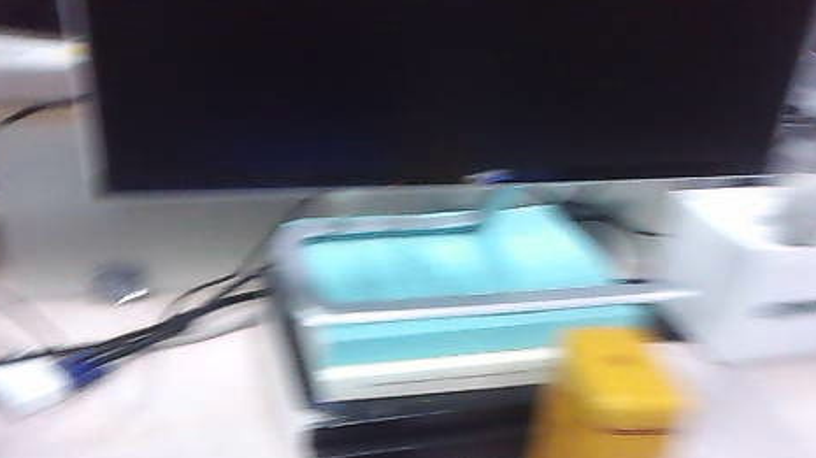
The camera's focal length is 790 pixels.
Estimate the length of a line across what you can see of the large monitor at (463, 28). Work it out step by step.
Physical span ≈ 49.6 cm
Edge pixels: (78, 28), (804, 28)
Apparent span = 804 - 78 = 726 px
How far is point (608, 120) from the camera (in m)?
0.585
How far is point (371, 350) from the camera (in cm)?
56.4
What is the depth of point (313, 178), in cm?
54.2
